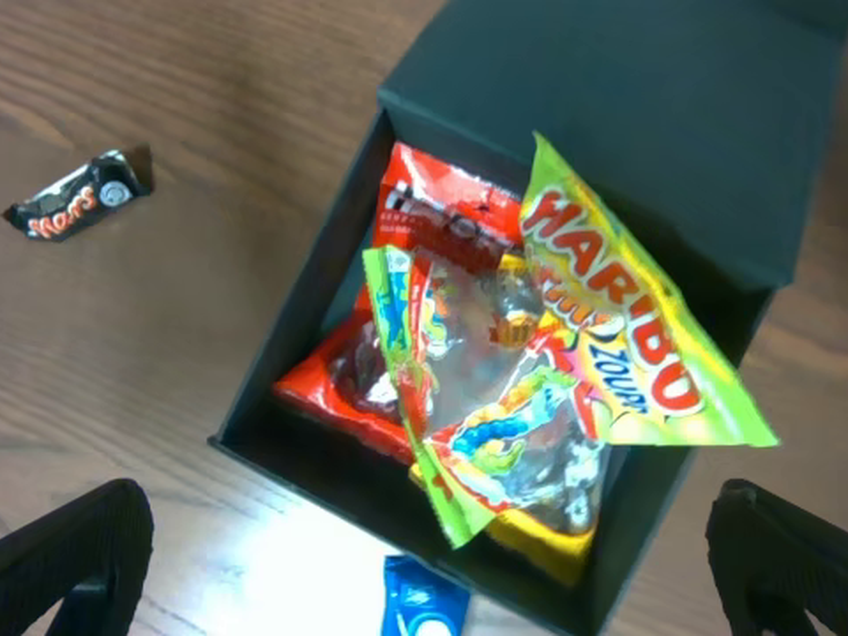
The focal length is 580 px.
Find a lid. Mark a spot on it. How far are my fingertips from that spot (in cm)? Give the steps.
Where the fingertips would meet: pixel (426, 526), depth ≈ 9.5 cm
Lid: pixel (673, 89), depth ≈ 27.2 cm
Ahead = object depth - fingertip depth = 27.2 - 9.5 = 17.7 cm
Right of the fingertips ≈ 11.8 cm
Down from the fingertips ≈ -14.3 cm
Straight-line distance = sqrt(ahead^2 + right^2 + down^2) = sqrt(17.7^2 + 11.8^2 + (-14.3)^2) = 25.6 cm
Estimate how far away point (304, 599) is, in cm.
33.8
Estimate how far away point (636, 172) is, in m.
0.255
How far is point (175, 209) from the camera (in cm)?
35.2
